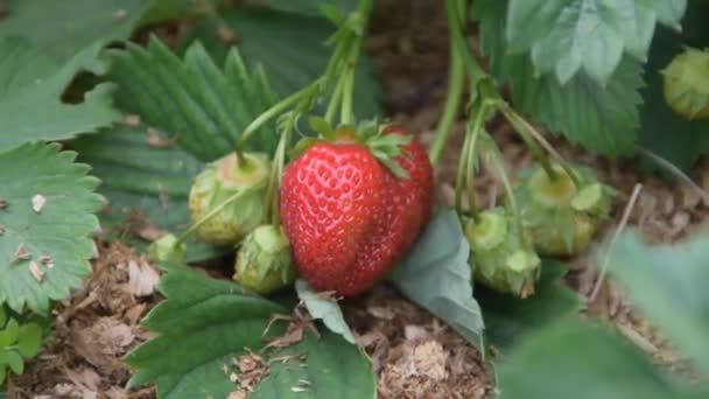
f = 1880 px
**Using depth, how far is the hairy plant stem at pixel (471, 161) from the unripe green strawberry at pixel (562, 208)? Reply in plain English.**
About 2.8cm.

**Determine the physical width of the unripe green strawberry at pixel (562, 208). Reply in plain English.**
roughly 2.1cm

**Let's figure out how wide the ripe red strawberry at pixel (359, 221) is. Reply in plain English.**
Somewhere near 3.9cm.

**What's the 3D distance the strawberry stem at pixel (448, 109) to the ripe red strawberry at pixel (359, 221)? Reply in plain English.**
6.2cm or so.

